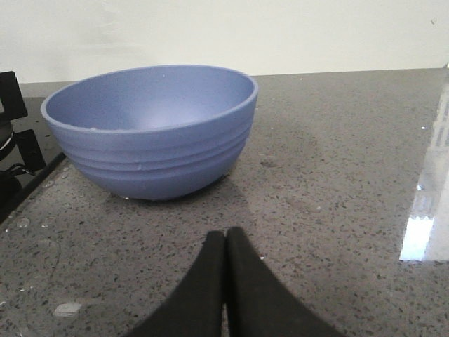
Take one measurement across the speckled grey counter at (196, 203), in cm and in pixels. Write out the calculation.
Physical size ≈ 27.6 cm
Edges: (27, 203), (410, 203)
Size in pixels = 410 - 27 = 383 px
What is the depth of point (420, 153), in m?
0.301
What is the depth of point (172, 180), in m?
0.208
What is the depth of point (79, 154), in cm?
19.9
